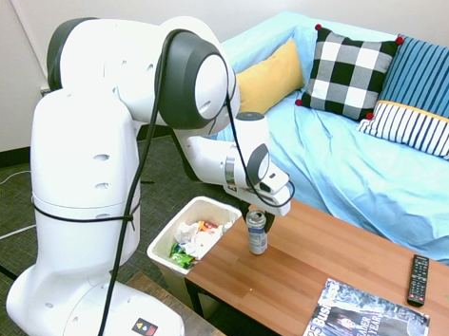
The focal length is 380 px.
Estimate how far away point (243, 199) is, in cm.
102.8
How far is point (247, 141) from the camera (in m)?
0.799
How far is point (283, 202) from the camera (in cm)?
92.8
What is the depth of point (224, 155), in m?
0.792
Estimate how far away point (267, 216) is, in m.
0.999
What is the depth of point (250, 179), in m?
0.796
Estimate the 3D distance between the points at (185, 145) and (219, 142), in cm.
10.3
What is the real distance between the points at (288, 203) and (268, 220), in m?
0.087
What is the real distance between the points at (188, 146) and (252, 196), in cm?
28.2
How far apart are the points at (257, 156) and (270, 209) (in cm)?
20.6
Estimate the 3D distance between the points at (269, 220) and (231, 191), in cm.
13.2
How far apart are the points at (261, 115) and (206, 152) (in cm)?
14.8
